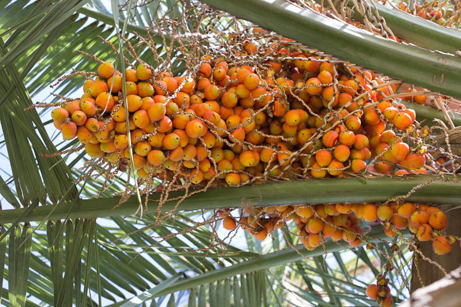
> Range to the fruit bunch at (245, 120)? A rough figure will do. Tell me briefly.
From where the picture was taken, the fruit bunch at (245, 120) is about 0.85 m away.
